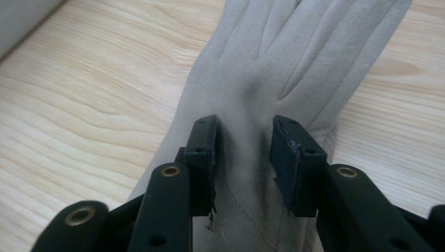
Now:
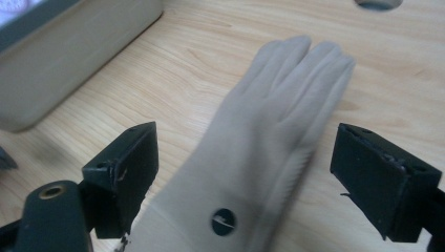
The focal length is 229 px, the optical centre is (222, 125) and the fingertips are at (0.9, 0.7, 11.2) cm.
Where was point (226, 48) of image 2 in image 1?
[210, 0]
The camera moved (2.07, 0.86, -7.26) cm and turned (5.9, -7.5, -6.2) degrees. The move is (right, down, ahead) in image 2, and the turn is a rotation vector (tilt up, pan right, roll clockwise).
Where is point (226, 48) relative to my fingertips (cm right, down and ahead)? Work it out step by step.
In image 1: (210, 0)
Lens distortion: small
With the camera's turn undone = (210, 0) rotated by (-5.9, 7.5, 6.2) degrees = (252, 30)
Parallax in x = 252 - 226 = 26 px
Pixels from centre = 252 - 222 = 30 px
Depth = (focal length * move right - pixels from centre * move ahead) / parallax = (229 * 2.07 - 30 * (-7.26)) / 26 = (474.03 - (-217.8)) / 26 = 691.83 / 26 = 26.6 cm
Right of the camera = (x - centre x) * depth / focal length = (226 - 222) * 26.6 / 229 = 0.5 cm
Down from the camera = (y - centre y) * depth / focal length = (48 - 125) * 26.6 / 229 = -8.9 cm
From the fingertips = (right, down, depth) - fingertips = (0.5, -8.9, 26.6) - (0.9, 0.7, 11.2) = (-0.4, -9.6, 15.4) cm
Between the fingers? no
